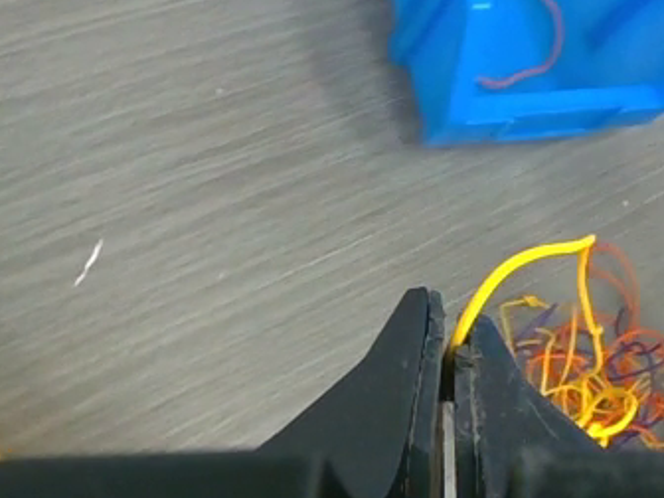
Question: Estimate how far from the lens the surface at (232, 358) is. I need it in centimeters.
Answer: 43.5

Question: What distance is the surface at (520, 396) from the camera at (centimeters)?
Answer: 9.5

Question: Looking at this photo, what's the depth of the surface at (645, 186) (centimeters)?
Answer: 52.3

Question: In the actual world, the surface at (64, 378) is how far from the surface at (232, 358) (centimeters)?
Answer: 7.5

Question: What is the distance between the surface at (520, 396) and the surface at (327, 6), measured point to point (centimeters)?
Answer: 43.4

